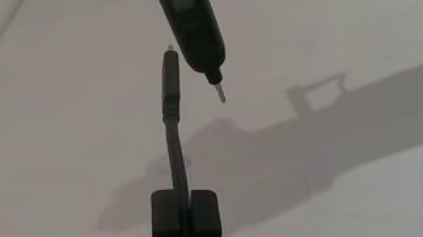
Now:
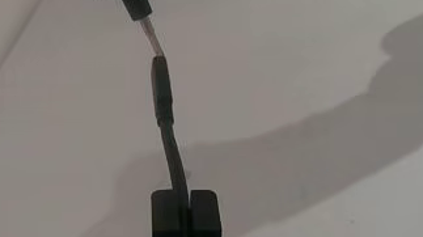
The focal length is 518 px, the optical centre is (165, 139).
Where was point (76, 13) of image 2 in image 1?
out of view
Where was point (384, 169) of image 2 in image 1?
[388, 162]
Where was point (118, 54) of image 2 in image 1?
[116, 35]
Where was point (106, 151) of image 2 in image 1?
[103, 137]
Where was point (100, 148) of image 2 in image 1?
[97, 134]
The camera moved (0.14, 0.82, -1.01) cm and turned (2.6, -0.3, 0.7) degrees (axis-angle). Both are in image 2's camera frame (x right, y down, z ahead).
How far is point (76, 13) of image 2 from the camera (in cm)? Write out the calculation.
Same point in image 1: out of view, so can't triangulate
Depth by eye ≈ 68.2 cm
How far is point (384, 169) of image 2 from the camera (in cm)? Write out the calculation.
Same point in image 1: (388, 162)
Lens distortion: small
With the camera's turn undone = (388, 162) rotated by (-2.6, 0.3, -0.7) degrees = (392, 183)
Parallax in y = 183 - 169 = 14 px
Pixels from centre = 183 - 139 = 44 px
Depth = (focal length · move down - pixels from centre · move ahead) / parallax = (518 · 0.82 - 44 · (-1.01)) / 14 = (424.76 - (-44.44)) / 14 = 469.2 / 14 = 33.5 cm
